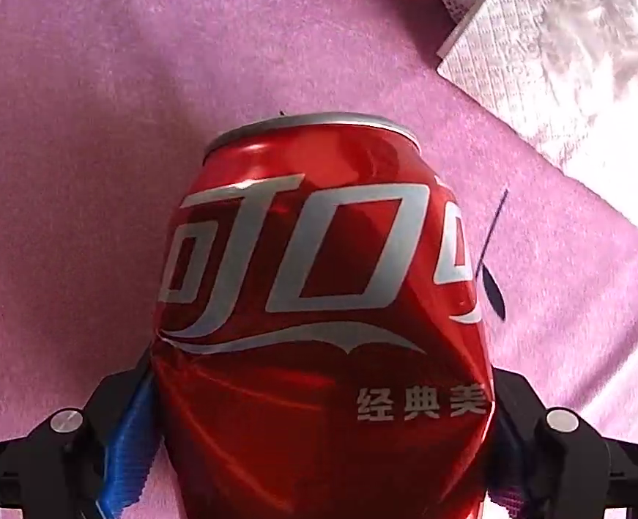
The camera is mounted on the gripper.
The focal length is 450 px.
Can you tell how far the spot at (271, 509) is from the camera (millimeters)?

70 mm.

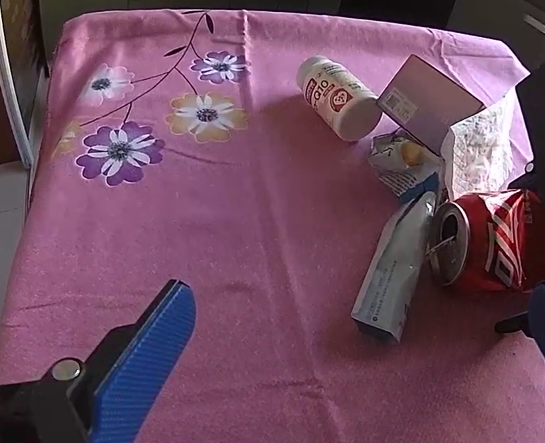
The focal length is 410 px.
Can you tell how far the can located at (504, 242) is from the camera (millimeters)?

211 mm.

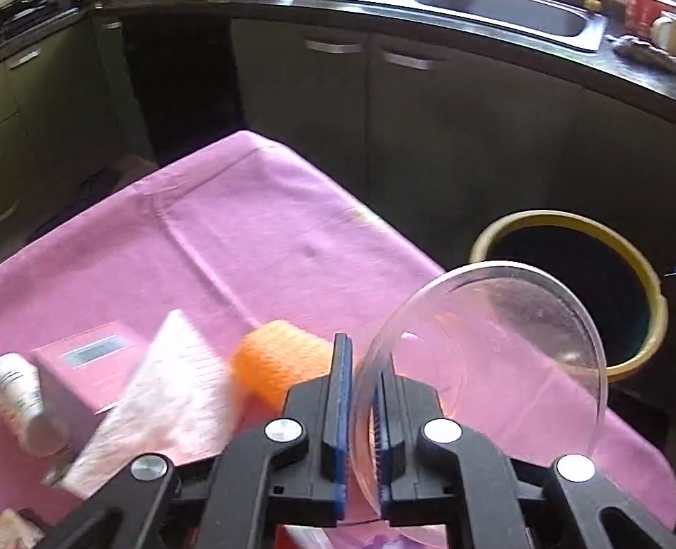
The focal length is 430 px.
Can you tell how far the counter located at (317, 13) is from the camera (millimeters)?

728 mm.

